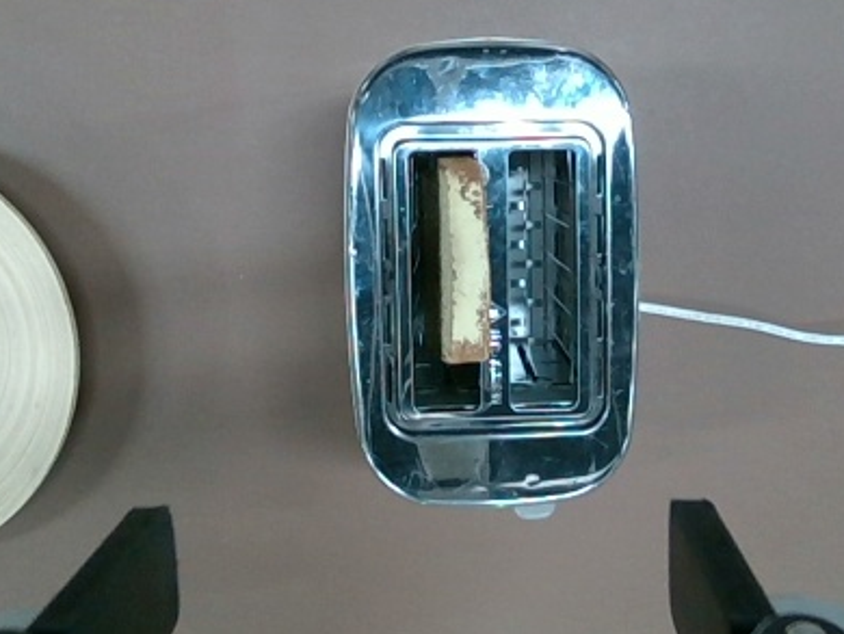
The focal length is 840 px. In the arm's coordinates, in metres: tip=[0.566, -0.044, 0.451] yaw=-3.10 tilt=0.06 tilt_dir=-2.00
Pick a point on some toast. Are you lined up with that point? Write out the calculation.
Toast: pixel (466, 256)
Where the gripper would land: (440, 288)
Error right in the image ≈ 0.014 m
Error up in the image ≈ 0.018 m
Image right, in the arm's axes = (cos(yaw), sin(yaw)) = (cos(-3.10), sin(-3.10)) = (-0.999, -0.042)
Image up, in the arm's axes = (-sin(yaw), cos(yaw)) = (0.042, -0.999)
Move = error right * image right + error up * image up = 0.014 * (-0.999, -0.042) + 0.018 * (0.042, -0.999) = (-0.013, -0.019) m
Target = tip + move = (0.566, -0.044) + (-0.013, -0.019) = (0.553, -0.063) m
Distance to move = sqrt((-0.013)^2 + (-0.019)^2) = 0.023 m
Lined up (within 0.02 m)? 0.023 >= 0.02, so no
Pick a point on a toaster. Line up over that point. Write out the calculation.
Toaster: pixel (490, 457)
Where the gripper would land: (440, 288)
Error right in the image ≈ 0.025 m
Error up in the image ≈ -0.090 m
Image right, in the arm's axes = (cos(yaw), sin(yaw)) = (cos(-3.10), sin(-3.10)) = (-0.999, -0.042)
Image up, in the arm's axes = (-sin(yaw), cos(yaw)) = (0.042, -0.999)
Move = error right * image right + error up * image up = 0.025 * (-0.999, -0.042) + (-0.090) * (0.042, -0.999) = (-0.029, 0.089) m
Target = tip + move = (0.566, -0.044) + (-0.029, 0.089) = (0.537, 0.045) m
Distance to move = sqrt((-0.029)^2 + 0.089^2) = 0.094 m
Lined up before the move (within 0.02 m)? 0.094 >= 0.02, so no
